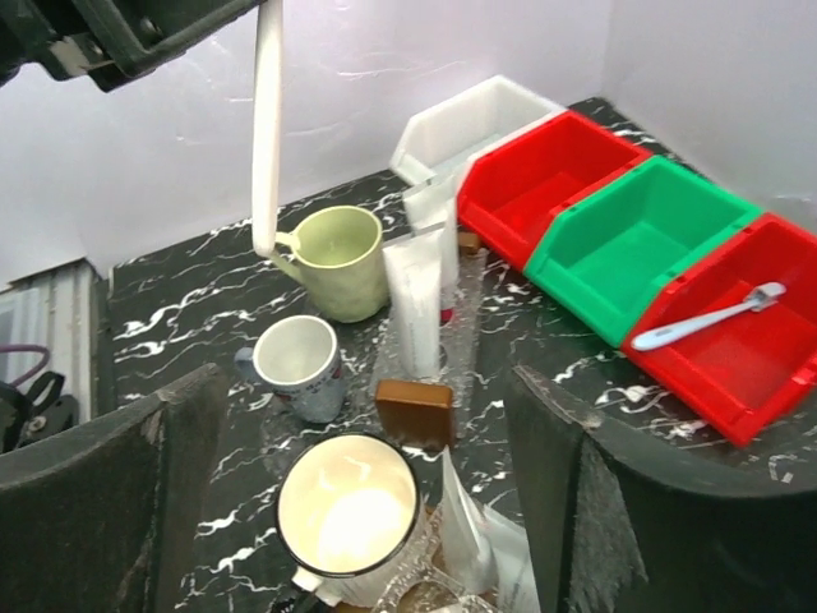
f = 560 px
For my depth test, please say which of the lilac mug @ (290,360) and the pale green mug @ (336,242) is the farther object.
the pale green mug
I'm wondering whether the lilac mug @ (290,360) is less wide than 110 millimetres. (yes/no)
yes
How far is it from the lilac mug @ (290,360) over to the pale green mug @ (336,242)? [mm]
156 millimetres
